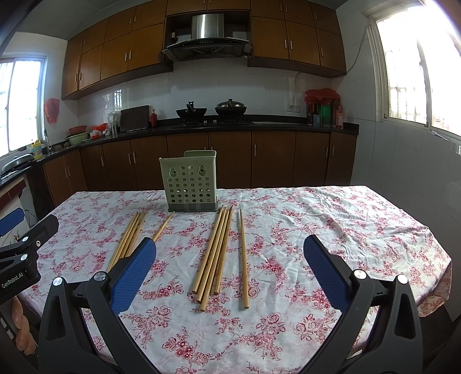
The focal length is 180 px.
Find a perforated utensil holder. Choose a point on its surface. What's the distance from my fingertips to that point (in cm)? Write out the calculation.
Where the fingertips would meet: at (231, 235), depth ≈ 12.9 cm
Perforated utensil holder: at (189, 177), depth ≈ 40.3 cm
Ahead = object depth − fingertip depth = 40.3 − 12.9 = 27.4 cm
Right of the fingertips ≈ -9.4 cm
Down from the fingertips ≈ -5.8 cm
Straight-line distance = √(ahead² + right² + down²) = √(27.4² + (-9.4)² + (-5.8)²) = 29.5 cm
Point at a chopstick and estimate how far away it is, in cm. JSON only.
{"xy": [242, 221], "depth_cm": 38.6}
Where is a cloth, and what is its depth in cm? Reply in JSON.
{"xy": [290, 317], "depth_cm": 17.7}
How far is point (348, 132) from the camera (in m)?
1.460
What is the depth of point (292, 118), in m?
1.934
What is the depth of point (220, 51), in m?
1.473
